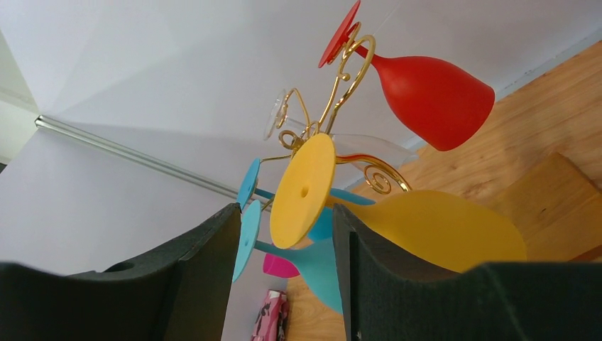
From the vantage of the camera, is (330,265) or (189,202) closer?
(330,265)

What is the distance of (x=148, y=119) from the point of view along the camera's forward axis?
33.78 inches

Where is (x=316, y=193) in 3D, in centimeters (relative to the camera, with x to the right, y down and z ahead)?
(1.0, 1.4, 17.2)

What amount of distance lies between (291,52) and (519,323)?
1.926 ft

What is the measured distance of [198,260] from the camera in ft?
0.277

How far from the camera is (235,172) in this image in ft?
3.346

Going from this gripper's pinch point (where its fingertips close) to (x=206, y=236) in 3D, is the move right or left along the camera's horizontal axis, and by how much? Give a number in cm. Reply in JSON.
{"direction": "left", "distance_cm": 2.3}

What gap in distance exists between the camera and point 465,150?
539 mm

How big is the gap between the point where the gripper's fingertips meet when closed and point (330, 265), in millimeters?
144

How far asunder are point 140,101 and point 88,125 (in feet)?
0.990

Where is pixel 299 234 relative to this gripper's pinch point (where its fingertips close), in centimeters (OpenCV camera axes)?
(0.7, 1.7, 2.1)

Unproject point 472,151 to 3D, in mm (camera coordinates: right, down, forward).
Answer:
(300, -29, 522)

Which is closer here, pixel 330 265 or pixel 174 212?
pixel 330 265

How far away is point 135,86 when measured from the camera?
749mm

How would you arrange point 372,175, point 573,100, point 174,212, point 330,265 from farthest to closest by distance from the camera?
1. point 174,212
2. point 573,100
3. point 372,175
4. point 330,265

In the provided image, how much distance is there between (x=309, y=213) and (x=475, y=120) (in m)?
0.218

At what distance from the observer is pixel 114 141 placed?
39.96 inches

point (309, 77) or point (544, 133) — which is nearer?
point (544, 133)

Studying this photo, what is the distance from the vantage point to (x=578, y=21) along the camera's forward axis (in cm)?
41.9

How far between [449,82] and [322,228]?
0.205 metres

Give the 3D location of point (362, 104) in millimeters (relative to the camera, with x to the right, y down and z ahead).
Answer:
(134, -134, 641)

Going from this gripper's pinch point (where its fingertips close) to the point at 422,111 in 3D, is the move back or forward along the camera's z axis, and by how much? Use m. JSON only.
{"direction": "forward", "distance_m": 0.156}

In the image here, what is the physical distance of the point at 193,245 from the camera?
90 millimetres

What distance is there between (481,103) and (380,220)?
18.1cm

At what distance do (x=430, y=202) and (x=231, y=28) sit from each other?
48.5 cm

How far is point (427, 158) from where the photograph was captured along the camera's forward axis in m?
0.626

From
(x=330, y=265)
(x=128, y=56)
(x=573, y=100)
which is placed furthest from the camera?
(x=128, y=56)
